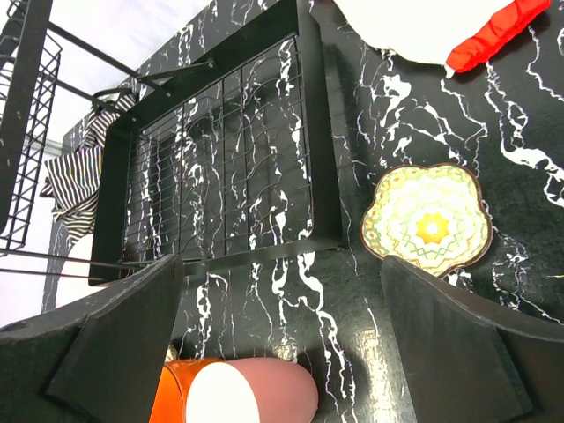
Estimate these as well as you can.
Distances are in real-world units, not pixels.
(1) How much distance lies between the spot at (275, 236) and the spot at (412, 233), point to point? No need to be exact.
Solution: Close to 162 mm.
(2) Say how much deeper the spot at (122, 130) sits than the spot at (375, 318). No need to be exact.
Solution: 287 mm, approximately.
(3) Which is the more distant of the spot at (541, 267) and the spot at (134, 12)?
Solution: The spot at (134, 12) is further.
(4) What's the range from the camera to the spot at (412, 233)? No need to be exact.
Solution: Maybe 306 mm.
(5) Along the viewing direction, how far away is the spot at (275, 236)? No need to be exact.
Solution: I'd say 408 mm.
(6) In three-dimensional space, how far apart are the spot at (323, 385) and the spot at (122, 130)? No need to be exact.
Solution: Straight line: 526 mm.
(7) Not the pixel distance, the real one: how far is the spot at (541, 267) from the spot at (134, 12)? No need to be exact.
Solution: My estimate is 717 mm.
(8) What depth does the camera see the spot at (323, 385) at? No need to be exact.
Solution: The spot at (323, 385) sits about 333 mm away.
